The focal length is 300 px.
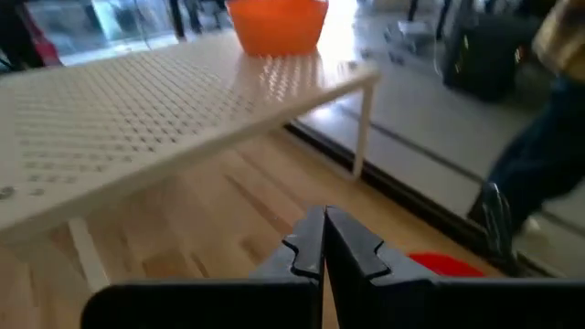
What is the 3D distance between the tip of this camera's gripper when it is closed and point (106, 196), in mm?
136

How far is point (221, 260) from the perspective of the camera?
0.30 meters

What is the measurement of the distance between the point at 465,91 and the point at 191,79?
2662 millimetres

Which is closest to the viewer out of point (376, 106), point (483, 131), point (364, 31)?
point (483, 131)

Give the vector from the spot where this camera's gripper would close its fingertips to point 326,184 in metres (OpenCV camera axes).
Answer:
(0.028, 0.007, 0.284)

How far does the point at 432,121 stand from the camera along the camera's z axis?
206.4 cm

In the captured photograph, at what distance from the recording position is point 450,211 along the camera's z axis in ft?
1.12

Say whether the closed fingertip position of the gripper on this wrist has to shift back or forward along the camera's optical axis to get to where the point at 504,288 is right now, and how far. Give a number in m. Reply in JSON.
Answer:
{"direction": "back", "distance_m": 0.074}

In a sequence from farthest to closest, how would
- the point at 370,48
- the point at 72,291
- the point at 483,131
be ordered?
the point at 370,48, the point at 483,131, the point at 72,291

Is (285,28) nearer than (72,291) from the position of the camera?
No

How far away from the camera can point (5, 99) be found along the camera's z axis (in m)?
0.25

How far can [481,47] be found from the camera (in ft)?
7.37

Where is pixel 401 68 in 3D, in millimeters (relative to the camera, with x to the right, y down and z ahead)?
(985, -921, 2812)

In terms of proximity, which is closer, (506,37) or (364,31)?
(506,37)

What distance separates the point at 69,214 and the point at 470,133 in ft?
7.17

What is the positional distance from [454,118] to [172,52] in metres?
2.17

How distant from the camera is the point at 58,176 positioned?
0.17 m

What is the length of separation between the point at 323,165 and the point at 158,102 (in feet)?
0.78

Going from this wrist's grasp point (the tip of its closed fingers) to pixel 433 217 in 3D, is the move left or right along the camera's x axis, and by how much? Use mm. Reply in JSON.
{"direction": "right", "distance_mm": 146}

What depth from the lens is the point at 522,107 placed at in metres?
2.23

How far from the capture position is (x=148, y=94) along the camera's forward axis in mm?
258

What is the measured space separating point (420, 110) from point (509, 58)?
706mm

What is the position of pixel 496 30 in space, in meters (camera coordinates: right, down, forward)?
(1.433, -0.970, 2.121)

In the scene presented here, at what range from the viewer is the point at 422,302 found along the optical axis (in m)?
0.04

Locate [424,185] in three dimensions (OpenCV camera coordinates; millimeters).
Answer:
(670, 106, 1569)

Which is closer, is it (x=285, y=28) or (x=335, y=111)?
(x=285, y=28)

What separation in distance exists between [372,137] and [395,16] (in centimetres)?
308.1
